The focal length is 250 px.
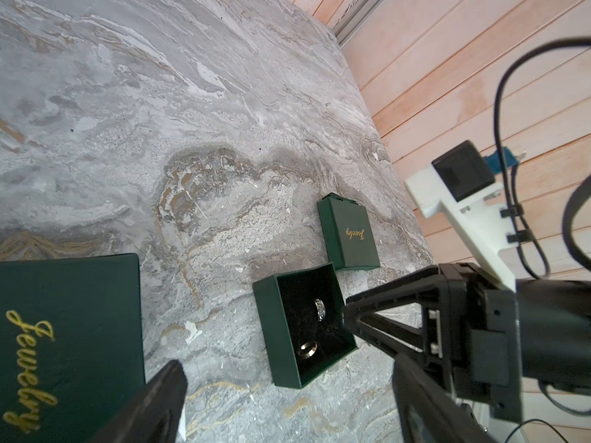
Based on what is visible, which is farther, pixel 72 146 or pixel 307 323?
pixel 307 323

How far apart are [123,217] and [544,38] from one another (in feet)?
2.190

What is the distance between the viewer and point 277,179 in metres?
0.287

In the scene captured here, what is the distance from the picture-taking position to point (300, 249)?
0.904 ft

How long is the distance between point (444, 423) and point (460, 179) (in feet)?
0.457

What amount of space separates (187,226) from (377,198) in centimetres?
34.6

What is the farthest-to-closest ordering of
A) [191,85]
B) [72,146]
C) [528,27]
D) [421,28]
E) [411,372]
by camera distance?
[421,28] > [528,27] > [191,85] > [72,146] > [411,372]

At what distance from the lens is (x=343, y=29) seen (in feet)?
1.983

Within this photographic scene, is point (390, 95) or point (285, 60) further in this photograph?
point (390, 95)

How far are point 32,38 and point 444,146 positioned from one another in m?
0.628

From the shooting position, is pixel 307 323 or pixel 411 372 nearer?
pixel 411 372

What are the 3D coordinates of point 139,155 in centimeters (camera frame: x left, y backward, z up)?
(12.0, -19.0, 4.8)

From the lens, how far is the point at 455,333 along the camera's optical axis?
6.06 inches

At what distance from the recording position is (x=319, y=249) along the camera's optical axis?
297mm

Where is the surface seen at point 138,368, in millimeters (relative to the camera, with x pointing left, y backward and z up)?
(77, -119, -68)

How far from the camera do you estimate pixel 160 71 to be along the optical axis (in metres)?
0.228

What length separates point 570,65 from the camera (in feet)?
1.410

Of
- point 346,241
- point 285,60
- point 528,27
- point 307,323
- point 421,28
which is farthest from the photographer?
point 421,28

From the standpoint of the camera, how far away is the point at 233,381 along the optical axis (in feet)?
0.593

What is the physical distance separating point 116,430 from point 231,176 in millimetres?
205

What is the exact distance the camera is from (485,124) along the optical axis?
50.4 cm

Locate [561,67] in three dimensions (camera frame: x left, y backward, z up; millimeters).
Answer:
(-443, -435, 241)

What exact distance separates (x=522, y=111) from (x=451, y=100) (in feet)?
0.386
